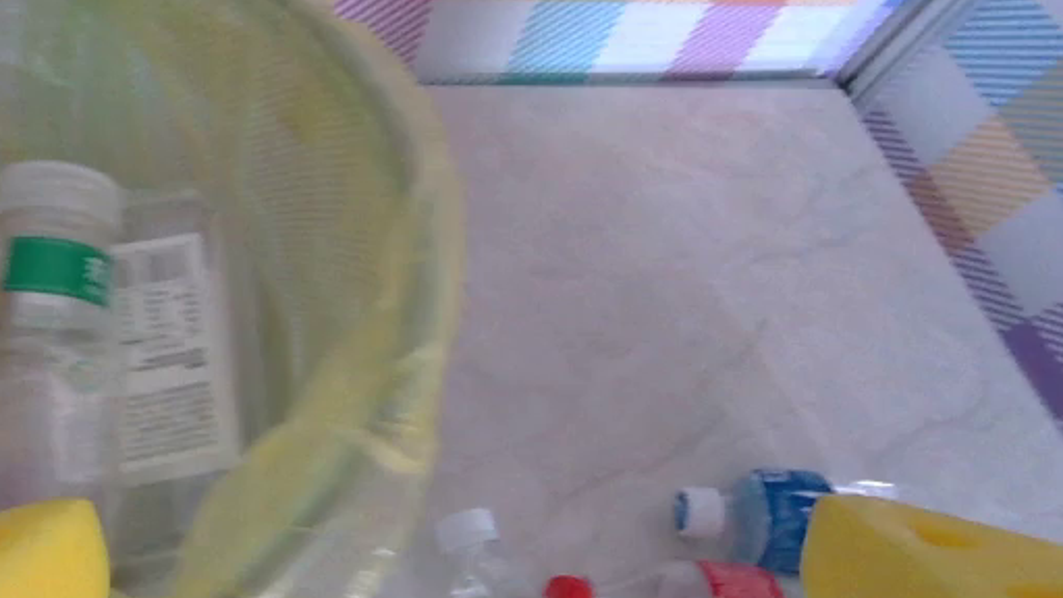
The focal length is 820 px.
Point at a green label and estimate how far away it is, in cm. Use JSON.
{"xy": [55, 266], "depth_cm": 26.2}
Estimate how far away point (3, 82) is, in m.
0.326
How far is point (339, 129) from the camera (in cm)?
28.5
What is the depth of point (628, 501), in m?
0.519
